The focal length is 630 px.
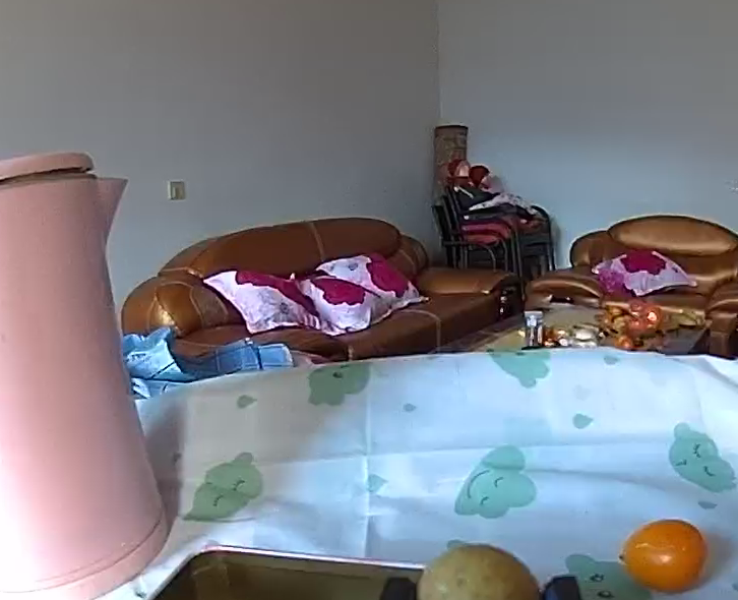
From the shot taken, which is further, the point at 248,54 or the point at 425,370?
the point at 248,54

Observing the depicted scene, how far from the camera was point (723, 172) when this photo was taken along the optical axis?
3714 millimetres

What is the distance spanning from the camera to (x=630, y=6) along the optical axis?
3919 mm

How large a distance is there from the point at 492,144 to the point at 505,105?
0.331 meters

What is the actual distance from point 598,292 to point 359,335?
4.834 ft

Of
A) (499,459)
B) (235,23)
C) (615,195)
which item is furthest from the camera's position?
(615,195)

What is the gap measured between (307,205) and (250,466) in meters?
3.323

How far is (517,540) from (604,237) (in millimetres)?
3836

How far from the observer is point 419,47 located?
15.012 ft

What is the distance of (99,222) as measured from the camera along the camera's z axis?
1.048 ft

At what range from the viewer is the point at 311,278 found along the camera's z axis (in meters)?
2.869

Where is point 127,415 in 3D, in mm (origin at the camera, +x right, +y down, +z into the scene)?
(-139, 59, 331)

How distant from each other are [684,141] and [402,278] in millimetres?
2271

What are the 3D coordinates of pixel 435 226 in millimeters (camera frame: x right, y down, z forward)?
(488, -563, 4687)

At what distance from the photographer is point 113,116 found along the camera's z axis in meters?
2.586

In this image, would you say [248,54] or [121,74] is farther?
[248,54]

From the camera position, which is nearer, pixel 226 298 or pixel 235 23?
pixel 226 298

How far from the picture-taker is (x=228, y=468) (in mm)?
401

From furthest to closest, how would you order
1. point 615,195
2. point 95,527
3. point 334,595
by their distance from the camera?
1. point 615,195
2. point 95,527
3. point 334,595

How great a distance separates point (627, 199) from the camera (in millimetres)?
4104

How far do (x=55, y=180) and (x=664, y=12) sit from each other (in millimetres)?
4619

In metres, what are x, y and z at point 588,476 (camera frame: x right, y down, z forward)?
(0.136, 0.108, 0.360)

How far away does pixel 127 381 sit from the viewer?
345 mm
